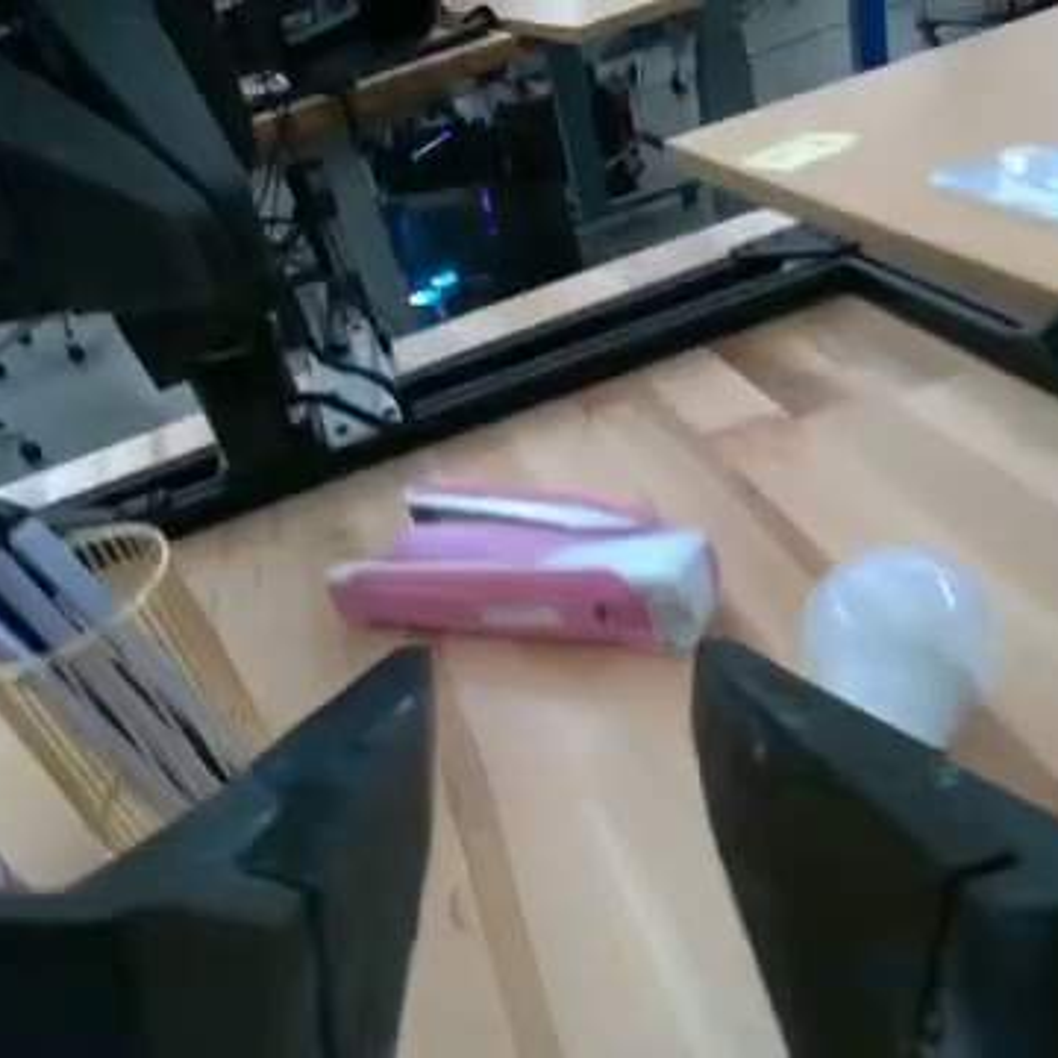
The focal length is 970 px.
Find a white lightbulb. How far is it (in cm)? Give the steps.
Location: (894, 618)
Opposite edges: (818, 588), (988, 681)
Apparent span = sqrt((988 - 818)^2 + (681 - 588)^2) = 194 px
Actual span: about 5.9 cm
Distance from the camera = focal length * actual span / apparent span = 970 * 5.9 / 194 = 29.5 cm
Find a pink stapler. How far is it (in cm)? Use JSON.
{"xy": [509, 562], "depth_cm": 38.5}
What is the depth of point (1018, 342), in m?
0.443
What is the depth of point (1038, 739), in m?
0.290
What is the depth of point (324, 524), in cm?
53.0
